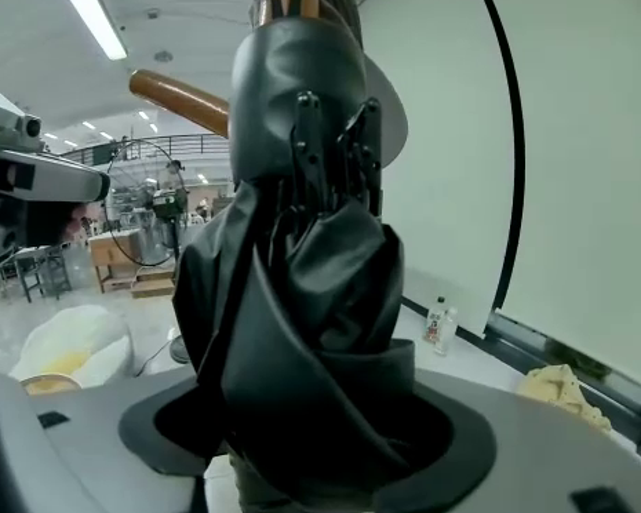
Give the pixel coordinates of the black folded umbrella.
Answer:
[303, 288]

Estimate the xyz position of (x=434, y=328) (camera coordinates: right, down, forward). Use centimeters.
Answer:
(55.3, 34.0, 90.9)

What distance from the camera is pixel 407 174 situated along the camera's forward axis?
3.406 feet

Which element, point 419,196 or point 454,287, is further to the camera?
point 419,196

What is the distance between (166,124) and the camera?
5.50 meters

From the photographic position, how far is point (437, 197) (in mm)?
901

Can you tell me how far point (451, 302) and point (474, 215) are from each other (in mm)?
404

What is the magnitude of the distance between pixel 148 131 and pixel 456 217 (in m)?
9.14

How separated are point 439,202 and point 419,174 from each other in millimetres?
178

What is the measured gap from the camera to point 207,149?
23.565 feet

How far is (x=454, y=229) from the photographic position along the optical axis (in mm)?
846

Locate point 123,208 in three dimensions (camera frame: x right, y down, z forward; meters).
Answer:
(-4.627, -1.196, 3.677)

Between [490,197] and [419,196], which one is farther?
[419,196]

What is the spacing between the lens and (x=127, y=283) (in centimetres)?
259.4

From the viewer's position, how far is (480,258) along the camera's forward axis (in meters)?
0.75

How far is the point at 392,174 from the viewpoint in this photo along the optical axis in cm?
113.4

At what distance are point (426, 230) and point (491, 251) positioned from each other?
0.33 metres
